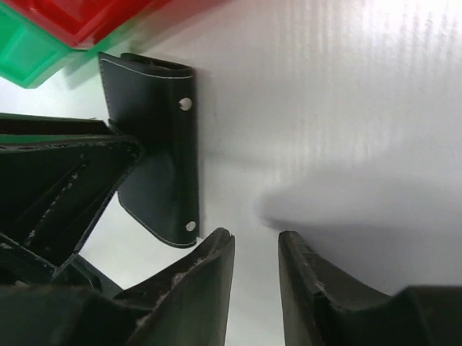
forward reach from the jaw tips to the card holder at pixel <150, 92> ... 5.8 cm
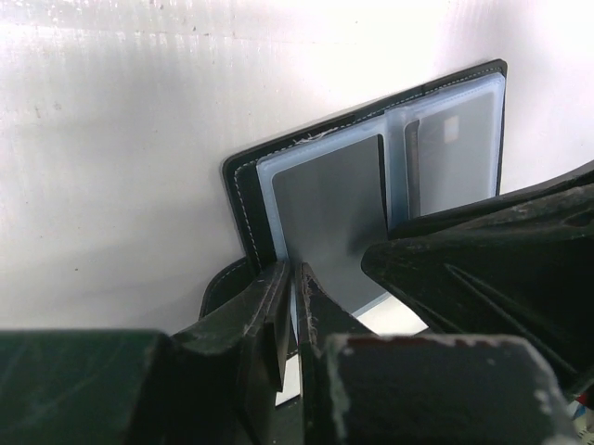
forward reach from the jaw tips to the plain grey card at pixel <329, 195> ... 2.2 cm
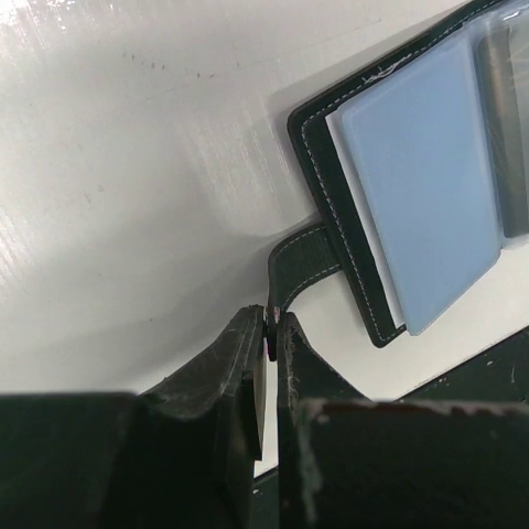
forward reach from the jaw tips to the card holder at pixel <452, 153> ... 5.2 cm
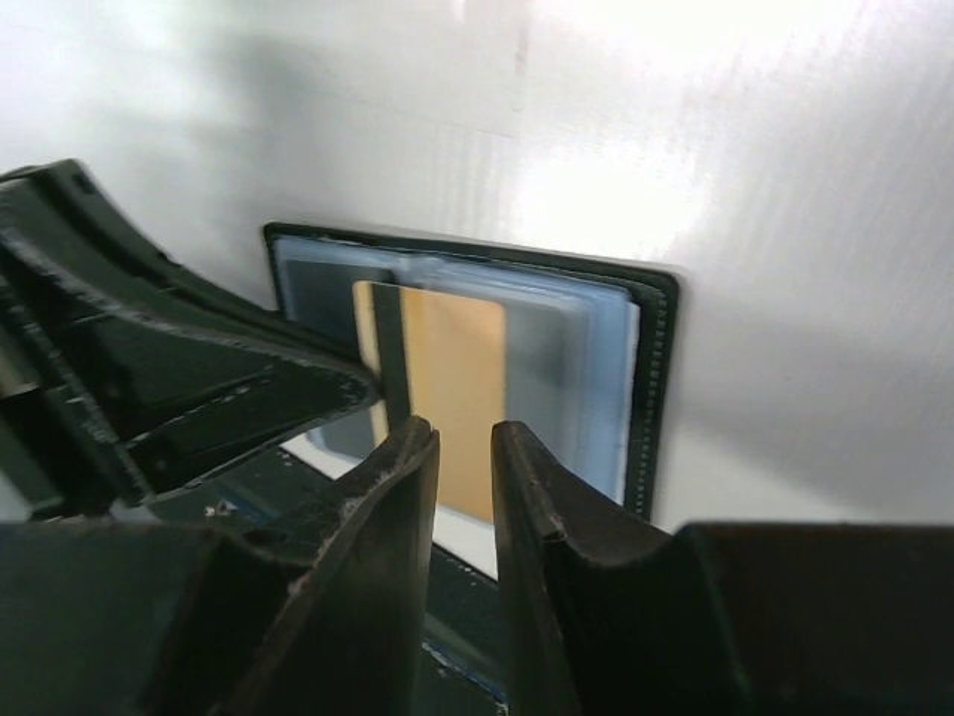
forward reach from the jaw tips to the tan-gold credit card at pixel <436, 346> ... 4.4 cm
